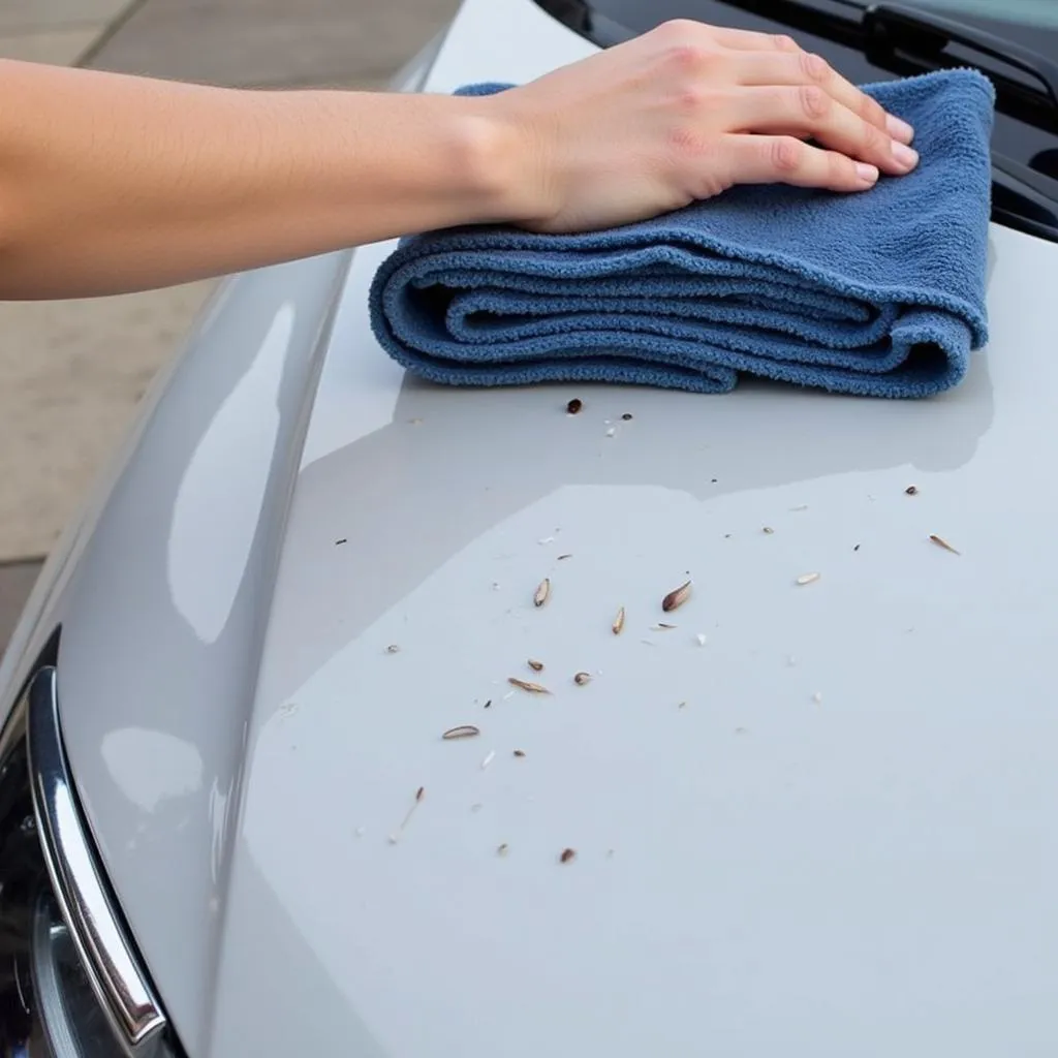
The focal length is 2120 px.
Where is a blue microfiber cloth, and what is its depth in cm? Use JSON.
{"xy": [725, 281], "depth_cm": 96.7}
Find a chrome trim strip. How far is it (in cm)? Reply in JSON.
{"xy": [84, 877], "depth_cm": 85.3}
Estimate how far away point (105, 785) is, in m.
0.872
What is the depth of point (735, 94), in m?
1.021
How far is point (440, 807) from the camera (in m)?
0.805
